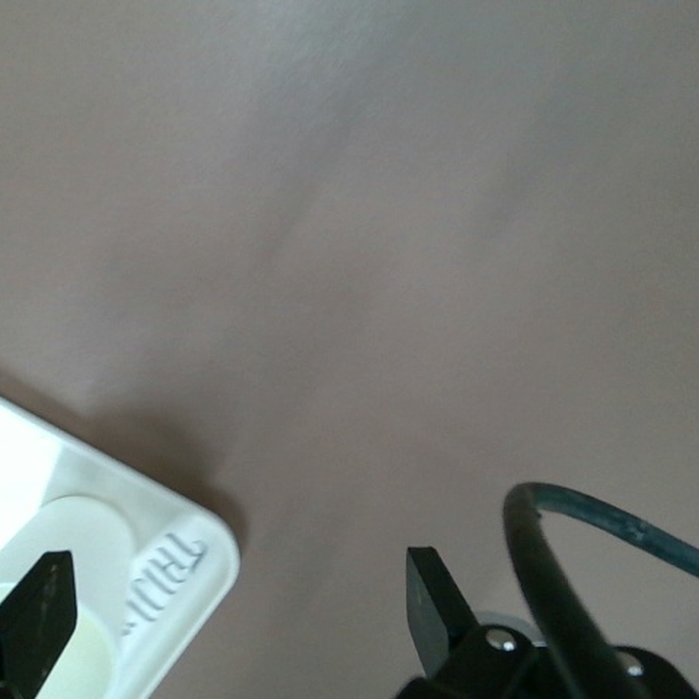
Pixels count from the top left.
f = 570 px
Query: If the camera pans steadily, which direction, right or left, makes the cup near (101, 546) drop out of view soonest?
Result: right
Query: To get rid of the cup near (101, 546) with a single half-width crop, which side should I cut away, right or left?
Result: left
